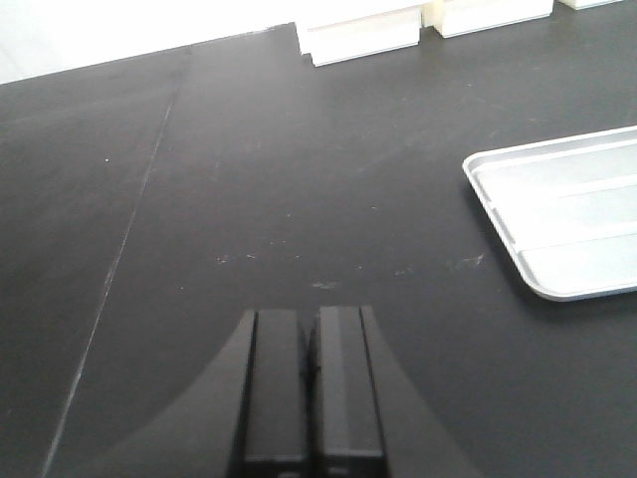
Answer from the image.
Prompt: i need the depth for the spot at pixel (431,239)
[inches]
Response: 12.7 inches

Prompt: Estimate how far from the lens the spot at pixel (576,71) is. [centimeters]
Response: 46.8 centimeters

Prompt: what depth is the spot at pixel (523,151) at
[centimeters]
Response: 36.8 centimeters

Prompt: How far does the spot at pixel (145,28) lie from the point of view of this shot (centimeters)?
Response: 76.1 centimeters

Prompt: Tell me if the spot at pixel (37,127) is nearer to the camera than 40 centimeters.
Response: no

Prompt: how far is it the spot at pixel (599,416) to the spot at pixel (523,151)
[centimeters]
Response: 20.7 centimeters

